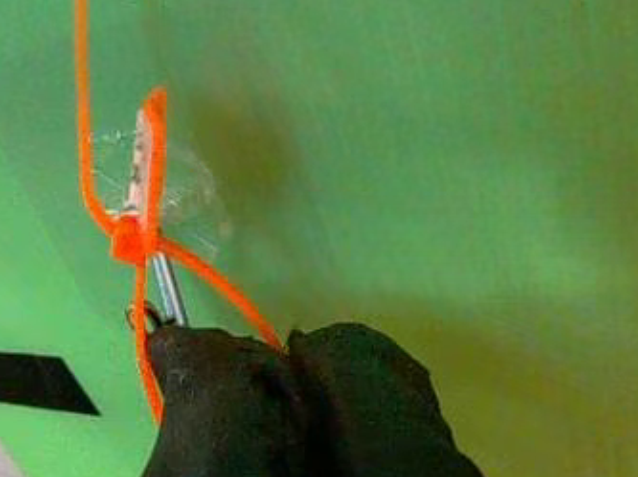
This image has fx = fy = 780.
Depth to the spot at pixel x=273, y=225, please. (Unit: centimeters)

It's 11.0 cm away.

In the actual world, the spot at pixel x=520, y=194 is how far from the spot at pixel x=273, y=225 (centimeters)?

Best guess: 3.4 cm.

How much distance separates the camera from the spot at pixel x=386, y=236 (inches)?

Estimated at 4.1 in.

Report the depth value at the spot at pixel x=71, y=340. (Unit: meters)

Looks like 0.149 m.

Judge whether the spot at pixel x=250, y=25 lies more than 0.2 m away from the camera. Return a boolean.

false

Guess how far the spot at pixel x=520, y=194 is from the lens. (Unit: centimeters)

9.4 cm or so.

